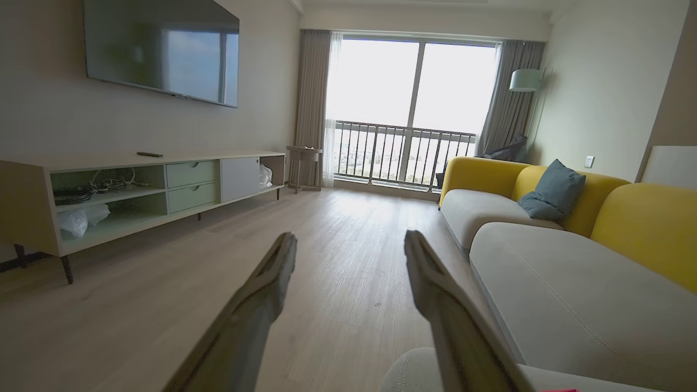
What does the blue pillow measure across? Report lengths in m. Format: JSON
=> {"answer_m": 0.3}
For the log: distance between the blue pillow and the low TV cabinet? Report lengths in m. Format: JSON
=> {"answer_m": 2.2}
